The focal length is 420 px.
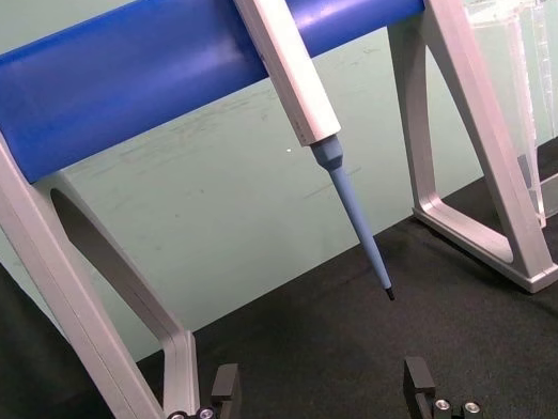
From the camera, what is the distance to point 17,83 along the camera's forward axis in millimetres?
239

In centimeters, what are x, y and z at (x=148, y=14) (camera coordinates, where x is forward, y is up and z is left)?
(24.1, 11.0, 7.4)

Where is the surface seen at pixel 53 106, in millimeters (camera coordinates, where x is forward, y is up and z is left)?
(241, 57, 125)

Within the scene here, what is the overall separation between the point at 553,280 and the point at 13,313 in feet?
1.99

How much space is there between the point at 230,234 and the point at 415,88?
0.43 meters

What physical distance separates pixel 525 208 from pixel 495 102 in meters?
0.08

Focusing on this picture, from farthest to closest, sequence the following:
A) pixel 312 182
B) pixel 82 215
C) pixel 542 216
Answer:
pixel 312 182, pixel 542 216, pixel 82 215

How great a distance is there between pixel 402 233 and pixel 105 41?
31.0cm

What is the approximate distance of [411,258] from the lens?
1.250ft

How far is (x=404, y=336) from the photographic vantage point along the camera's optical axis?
0.30 m

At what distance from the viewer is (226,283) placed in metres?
0.72

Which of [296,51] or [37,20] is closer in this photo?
[296,51]

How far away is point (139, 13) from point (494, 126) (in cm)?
22.9

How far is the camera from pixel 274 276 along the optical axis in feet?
2.43

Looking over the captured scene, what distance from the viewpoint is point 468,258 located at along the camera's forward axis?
0.35 m

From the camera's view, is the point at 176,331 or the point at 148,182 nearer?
the point at 176,331

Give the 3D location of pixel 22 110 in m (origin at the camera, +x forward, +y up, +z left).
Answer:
(0.240, 0.055, 0.141)

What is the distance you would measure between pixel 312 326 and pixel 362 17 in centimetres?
24.0

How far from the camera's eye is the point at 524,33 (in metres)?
0.77

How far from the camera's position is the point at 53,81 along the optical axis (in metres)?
0.24

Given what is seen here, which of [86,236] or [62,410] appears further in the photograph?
[62,410]

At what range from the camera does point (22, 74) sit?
23.9 cm

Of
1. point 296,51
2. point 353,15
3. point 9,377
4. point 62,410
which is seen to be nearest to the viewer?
point 296,51
